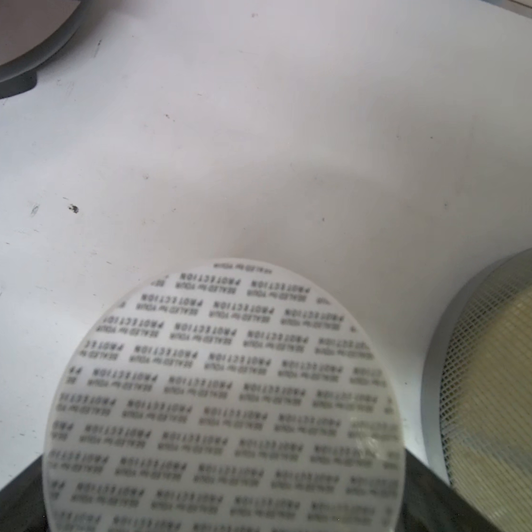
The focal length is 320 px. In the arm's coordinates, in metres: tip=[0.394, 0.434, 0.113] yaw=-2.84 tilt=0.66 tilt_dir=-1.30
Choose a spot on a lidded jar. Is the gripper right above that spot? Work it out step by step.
Lidded jar: pixel (224, 418)
Spot straight below the gripper: (228, 462)
Error right in the picture: about -0.002 m
Error up in the picture: about 0.016 m
Picture right, in the arm's axes = (cos(yaw), sin(yaw)) = (cos(-2.84), sin(-2.84)) = (-0.955, -0.297)
Picture up, in the arm's axes = (-sin(yaw), cos(yaw)) = (0.297, -0.955)
Move = error right * picture right + error up * picture up = -0.002 * (-0.955, -0.297) + 0.016 * (0.297, -0.955) = (0.007, -0.015) m
Goal = tip + move = (0.394, 0.434) + (0.007, -0.015) = (0.401, 0.419) m
Distance to move = sqrt(0.007^2 + (-0.015)^2) = 0.017 m
Lined up (within 0.02 m)? 0.017 < 0.02, so yes
